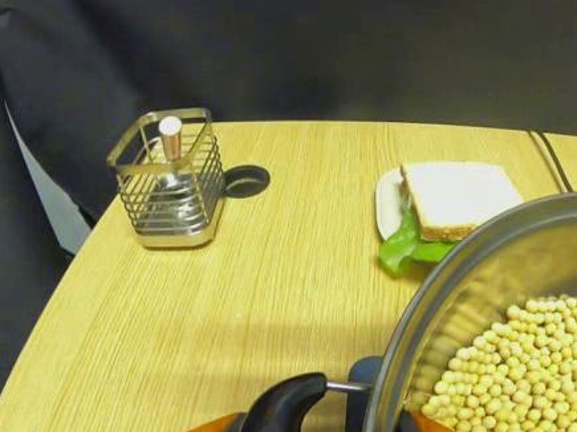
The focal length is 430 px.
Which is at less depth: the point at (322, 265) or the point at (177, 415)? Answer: Pretty sure it's the point at (177, 415).
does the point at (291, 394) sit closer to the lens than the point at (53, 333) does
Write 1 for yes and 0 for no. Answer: 1
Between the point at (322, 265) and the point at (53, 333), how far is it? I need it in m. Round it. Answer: Roughly 0.26 meters.
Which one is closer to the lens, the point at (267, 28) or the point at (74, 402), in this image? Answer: The point at (74, 402) is closest.
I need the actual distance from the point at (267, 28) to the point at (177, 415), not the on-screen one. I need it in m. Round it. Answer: About 0.48 meters.
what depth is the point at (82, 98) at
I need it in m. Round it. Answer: About 0.55 meters from the camera.
